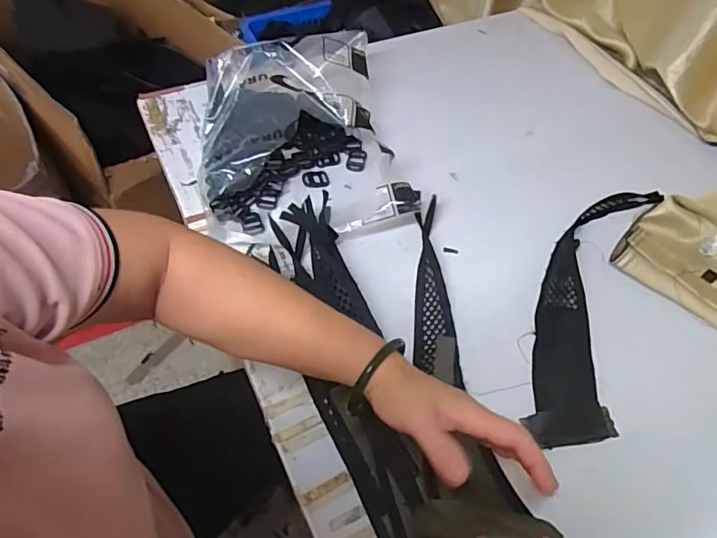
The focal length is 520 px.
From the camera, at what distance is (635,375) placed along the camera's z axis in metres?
0.595

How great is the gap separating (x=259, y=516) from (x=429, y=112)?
87.1cm

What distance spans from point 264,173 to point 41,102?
24.63 inches

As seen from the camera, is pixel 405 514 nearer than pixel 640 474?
Yes

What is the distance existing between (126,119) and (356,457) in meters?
1.111

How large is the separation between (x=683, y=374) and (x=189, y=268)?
552 mm

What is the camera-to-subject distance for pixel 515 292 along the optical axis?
2.102 feet

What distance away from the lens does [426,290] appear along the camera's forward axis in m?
0.628

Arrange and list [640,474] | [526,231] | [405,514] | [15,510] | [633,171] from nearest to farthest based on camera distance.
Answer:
1. [15,510]
2. [405,514]
3. [640,474]
4. [526,231]
5. [633,171]

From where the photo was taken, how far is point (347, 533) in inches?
19.13

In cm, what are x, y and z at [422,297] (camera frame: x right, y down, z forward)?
(7.7, 3.4, 62.3)

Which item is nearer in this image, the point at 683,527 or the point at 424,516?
the point at 424,516

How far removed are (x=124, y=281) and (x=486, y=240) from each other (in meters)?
0.463

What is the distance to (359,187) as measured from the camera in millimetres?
726

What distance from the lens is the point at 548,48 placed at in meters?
0.929

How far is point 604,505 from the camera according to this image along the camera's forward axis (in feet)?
1.684

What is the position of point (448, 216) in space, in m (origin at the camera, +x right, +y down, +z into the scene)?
(0.123, -0.072, 0.708)

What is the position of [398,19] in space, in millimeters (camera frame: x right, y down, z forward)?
(98, -606, 1243)

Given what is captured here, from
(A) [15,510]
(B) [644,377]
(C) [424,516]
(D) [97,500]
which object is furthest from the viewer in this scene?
(B) [644,377]

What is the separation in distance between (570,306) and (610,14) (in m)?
0.697

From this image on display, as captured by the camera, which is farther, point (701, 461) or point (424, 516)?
point (701, 461)

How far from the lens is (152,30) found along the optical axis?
4.158ft

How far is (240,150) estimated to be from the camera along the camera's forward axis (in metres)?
0.657
